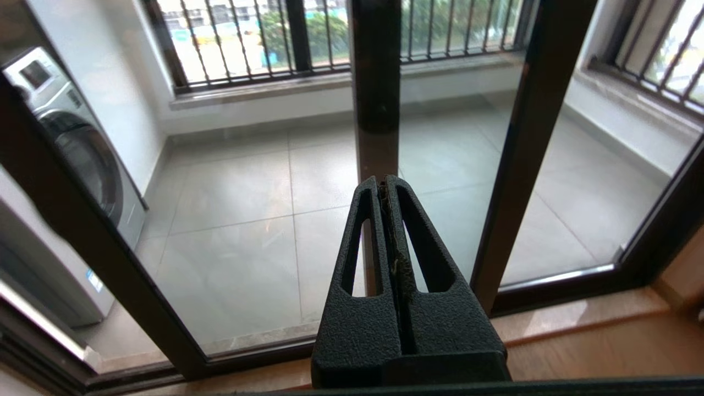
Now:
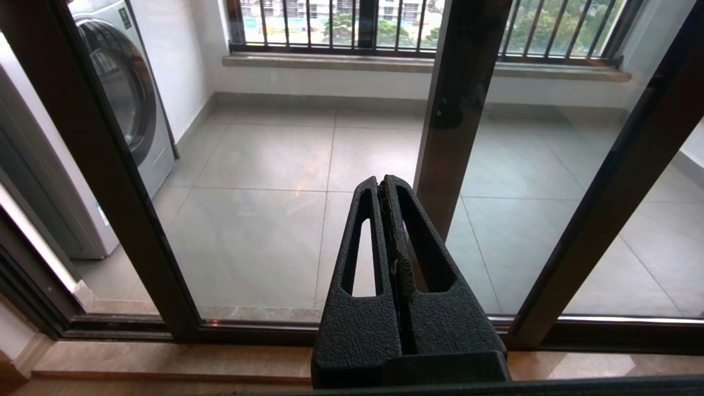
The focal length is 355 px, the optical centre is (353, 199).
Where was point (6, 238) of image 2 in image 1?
[17, 330]
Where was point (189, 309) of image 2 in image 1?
[194, 350]
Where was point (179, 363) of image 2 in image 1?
out of view
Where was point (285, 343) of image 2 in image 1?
[284, 358]
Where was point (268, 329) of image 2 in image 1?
[267, 350]
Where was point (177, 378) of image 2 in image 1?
out of view
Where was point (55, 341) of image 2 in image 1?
out of view
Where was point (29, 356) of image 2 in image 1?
out of view
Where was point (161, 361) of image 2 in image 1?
out of view
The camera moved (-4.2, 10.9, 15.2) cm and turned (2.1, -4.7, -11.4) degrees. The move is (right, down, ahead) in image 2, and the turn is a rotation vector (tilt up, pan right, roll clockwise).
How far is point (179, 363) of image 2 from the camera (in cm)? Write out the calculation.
Match in image 1: out of view, so can't triangulate
Depth ≈ 94.9 cm
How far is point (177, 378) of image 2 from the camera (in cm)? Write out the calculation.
Match in image 1: out of view, so can't triangulate
Depth ≈ 93.2 cm
